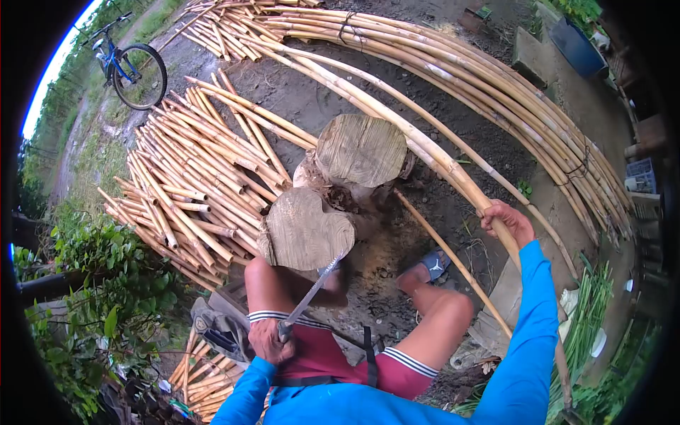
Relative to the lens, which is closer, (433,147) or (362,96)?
(433,147)

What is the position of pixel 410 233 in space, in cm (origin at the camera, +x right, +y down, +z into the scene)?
(29.2, 5.0, 94.4)

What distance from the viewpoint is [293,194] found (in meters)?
0.511

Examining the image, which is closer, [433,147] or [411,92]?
[433,147]

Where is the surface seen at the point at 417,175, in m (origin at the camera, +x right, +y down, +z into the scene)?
(0.332, -0.216, 0.946)

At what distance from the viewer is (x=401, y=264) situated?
0.958 metres

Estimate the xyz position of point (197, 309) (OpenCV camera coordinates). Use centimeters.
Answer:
(-46.8, 27.8, 53.3)

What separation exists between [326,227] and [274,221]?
0.434 ft

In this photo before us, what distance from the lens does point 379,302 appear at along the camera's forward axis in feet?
3.149

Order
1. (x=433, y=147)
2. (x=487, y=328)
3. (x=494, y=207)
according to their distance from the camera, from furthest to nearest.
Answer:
(x=487, y=328), (x=433, y=147), (x=494, y=207)

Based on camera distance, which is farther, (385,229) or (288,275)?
(385,229)

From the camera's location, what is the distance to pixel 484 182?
935 millimetres

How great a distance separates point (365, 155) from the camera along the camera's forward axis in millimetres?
518

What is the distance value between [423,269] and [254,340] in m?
0.708

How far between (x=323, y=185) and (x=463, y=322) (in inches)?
20.35

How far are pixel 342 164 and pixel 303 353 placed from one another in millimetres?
457

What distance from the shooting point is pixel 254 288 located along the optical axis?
49.0 cm

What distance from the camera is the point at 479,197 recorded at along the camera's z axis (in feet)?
1.427

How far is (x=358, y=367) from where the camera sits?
0.486m

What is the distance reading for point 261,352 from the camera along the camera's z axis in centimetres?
39.9

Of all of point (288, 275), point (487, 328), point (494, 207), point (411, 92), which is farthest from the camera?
point (411, 92)

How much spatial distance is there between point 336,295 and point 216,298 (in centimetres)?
45.4

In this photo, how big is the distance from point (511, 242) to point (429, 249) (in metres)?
0.535
